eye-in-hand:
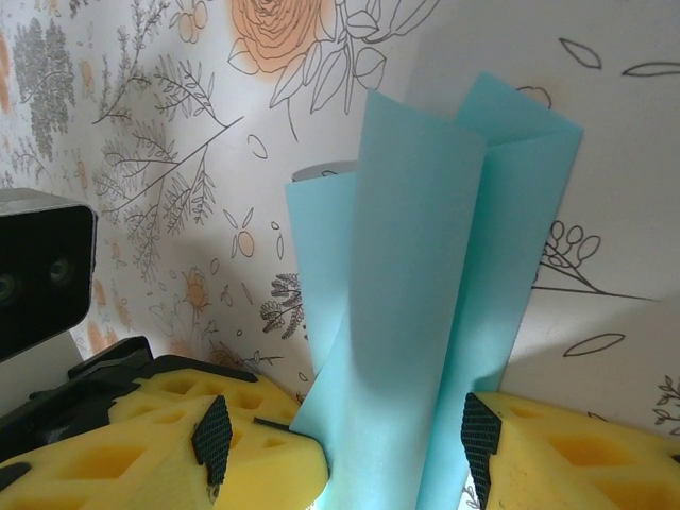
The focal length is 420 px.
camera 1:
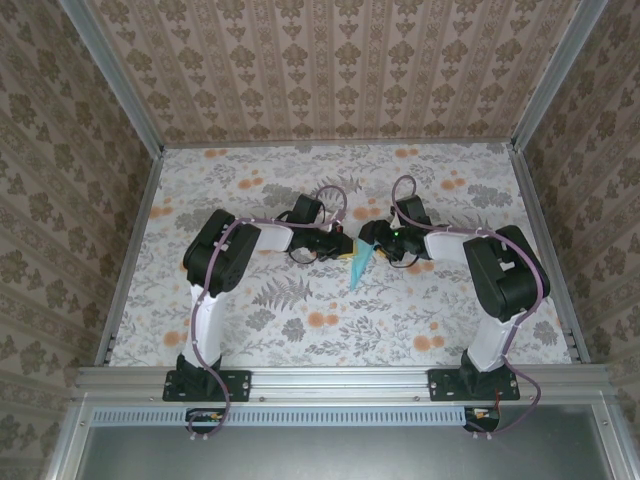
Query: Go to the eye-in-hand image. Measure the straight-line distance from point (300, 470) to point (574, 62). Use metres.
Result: 0.115 m.
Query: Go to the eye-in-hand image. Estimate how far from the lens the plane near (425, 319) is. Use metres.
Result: 0.083 m.
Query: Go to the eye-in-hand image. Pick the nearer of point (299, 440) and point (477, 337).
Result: Point (477, 337).
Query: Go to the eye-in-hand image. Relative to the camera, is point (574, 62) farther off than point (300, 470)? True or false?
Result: False.
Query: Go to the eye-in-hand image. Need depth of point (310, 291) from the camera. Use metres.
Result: 0.120 m.
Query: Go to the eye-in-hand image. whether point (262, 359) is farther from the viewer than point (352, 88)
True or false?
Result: True.
